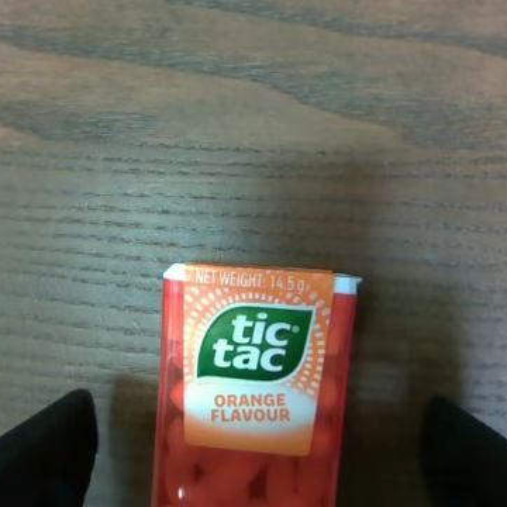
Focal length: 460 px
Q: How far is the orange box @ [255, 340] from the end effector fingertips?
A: 0.9 in
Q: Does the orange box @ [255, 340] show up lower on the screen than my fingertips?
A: no
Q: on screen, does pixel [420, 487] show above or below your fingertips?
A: below
